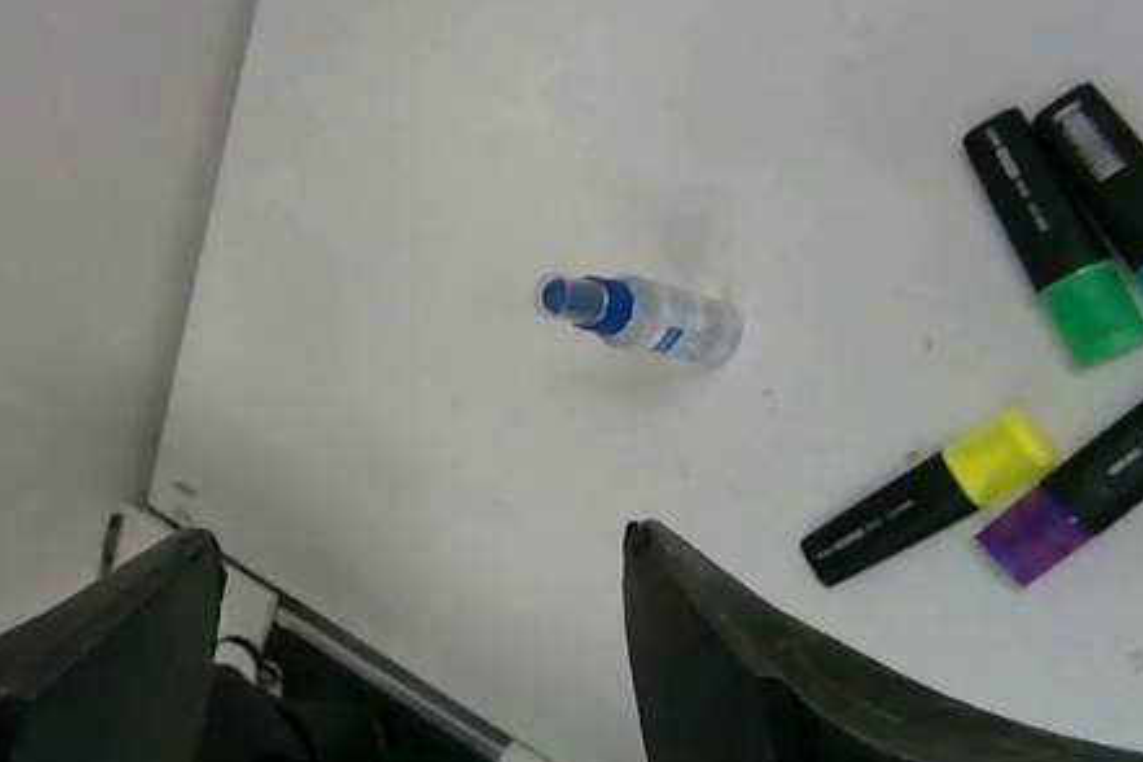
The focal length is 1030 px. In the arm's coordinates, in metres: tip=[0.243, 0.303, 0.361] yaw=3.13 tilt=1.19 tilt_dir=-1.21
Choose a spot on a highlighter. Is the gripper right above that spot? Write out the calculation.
Highlighter: pixel (996, 460)
Going straight down, the gripper lands at: (1014, 564)
Offset right in the picture ≈ -0.001 m
Offset up in the picture ≈ 0.040 m
Picture right, in the arm's axes = (cos(yaw), sin(yaw)) = (cos(3.13), sin(3.13)) = (-1.000, 0.012)
Picture up, in the arm's axes = (-sin(yaw), cos(yaw)) = (-0.012, -1.000)
Move = offset right × picture right + offset up × picture up = -0.001 × (-1.000, 0.012) + 0.040 × (-0.012, -1.000) = (0.001, -0.040) m
Goal = tip + move = (0.243, 0.303) + (0.001, -0.040) = (0.244, 0.263) m
Distance to move = √(0.001² + (-0.040)²) = 0.040 m
Lined up (within 0.02 m)? 0.040 ≥ 0.02, so no
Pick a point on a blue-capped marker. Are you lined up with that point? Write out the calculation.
Blue-capped marker: pixel (1139, 206)
Going straight down, the gripper lands at: (1014, 564)
Offset right in the picture ≈ 0.056 m
Offset up in the picture ≈ 0.125 m
Picture right, in the arm's axes = (cos(yaw), sin(yaw)) = (cos(3.13), sin(3.13)) = (-1.000, 0.012)
Picture up, in the arm's axes = (-sin(yaw), cos(yaw)) = (-0.012, -1.000)
Move = offset right × picture right + offset up × picture up = 0.056 × (-1.000, 0.012) + 0.125 × (-0.012, -1.000) = (-0.058, -0.124) m
Goal = tip + move = (0.243, 0.303) + (-0.058, -0.124) = (0.185, 0.179) m
Distance to move = √((-0.058)² + (-0.124)²) = 0.137 m
Lined up (within 0.02 m)? 0.137 ≥ 0.02, so no
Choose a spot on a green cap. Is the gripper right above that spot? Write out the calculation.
Green cap: pixel (1092, 309)
Going straight down, the gripper lands at: (1014, 564)
Offset right in the picture ≈ 0.037 m
Offset up in the picture ≈ 0.090 m
Picture right, in the arm's axes = (cos(yaw), sin(yaw)) = (cos(3.13), sin(3.13)) = (-1.000, 0.012)
Picture up, in the arm's axes = (-sin(yaw), cos(yaw)) = (-0.012, -1.000)
Move = offset right × picture right + offset up × picture up = 0.037 × (-1.000, 0.012) + 0.090 × (-0.012, -1.000) = (-0.038, -0.090) m
Goal = tip + move = (0.243, 0.303) + (-0.038, -0.090) = (0.205, 0.213) m
Distance to move = √((-0.038)² + (-0.090)²) = 0.098 m
Lined up (within 0.02 m)? 0.098 ≥ 0.02, so no
